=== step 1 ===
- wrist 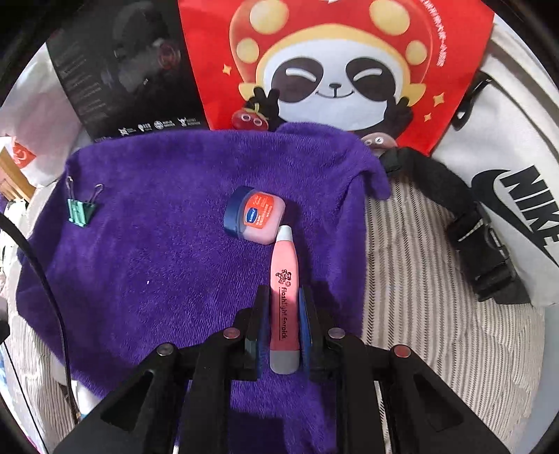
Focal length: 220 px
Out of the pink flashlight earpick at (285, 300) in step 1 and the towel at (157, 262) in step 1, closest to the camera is the pink flashlight earpick.
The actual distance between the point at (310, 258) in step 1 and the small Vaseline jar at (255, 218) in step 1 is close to 44 mm.
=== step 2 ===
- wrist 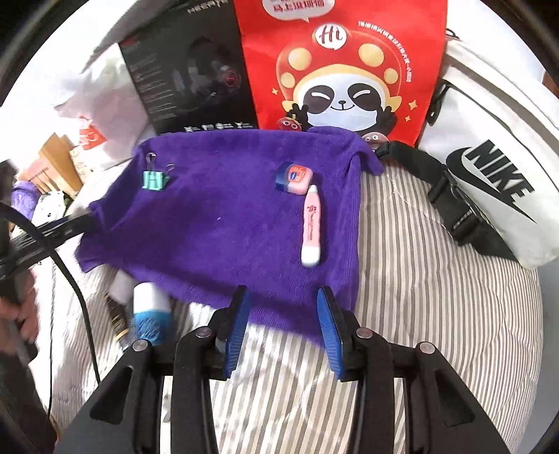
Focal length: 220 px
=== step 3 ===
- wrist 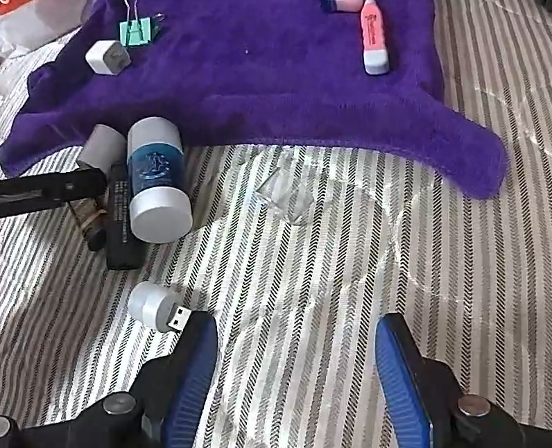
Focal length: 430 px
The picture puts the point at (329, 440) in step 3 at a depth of 168 mm.
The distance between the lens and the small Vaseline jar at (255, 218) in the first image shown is 132 mm.
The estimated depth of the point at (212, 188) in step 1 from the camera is 162 mm.
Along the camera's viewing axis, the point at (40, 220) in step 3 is 298 mm out.
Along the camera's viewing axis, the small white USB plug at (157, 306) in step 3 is 205 mm out.
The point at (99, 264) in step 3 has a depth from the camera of 258 mm.
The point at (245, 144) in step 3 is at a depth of 270 mm.
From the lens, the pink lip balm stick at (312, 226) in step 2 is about 195 mm away.
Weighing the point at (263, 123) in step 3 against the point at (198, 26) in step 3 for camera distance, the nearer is the point at (263, 123) in step 3.
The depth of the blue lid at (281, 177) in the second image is 221 mm.
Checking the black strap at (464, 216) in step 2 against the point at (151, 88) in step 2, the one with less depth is the black strap at (464, 216) in step 2.
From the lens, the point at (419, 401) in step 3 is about 79 mm away.
